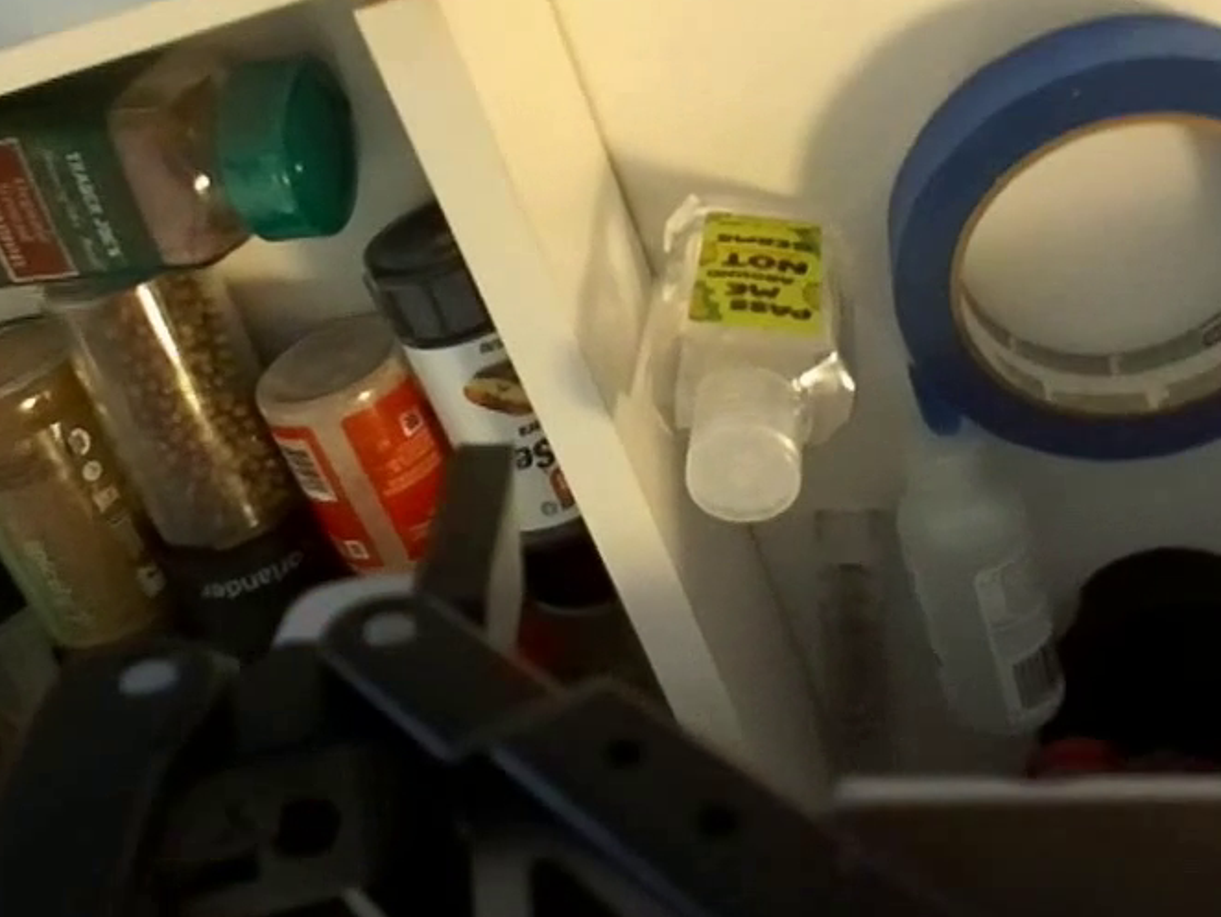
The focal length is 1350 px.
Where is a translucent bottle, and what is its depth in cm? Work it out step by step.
Position in the image: (742, 342)
Edges: (643, 346), (853, 385)
Apparent span = sqrt((853 - 643)^2 + (385 - 346)^2) = 214 px
Actual span ≈ 4.6 cm
Distance = focal length * actual span / apparent span = 1350 * 4.6 / 214 = 29.0 cm
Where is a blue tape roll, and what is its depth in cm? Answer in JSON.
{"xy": [1127, 69], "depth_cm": 28.2}
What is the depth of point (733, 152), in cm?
32.8
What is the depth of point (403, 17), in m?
0.247
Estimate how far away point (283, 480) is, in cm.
36.7
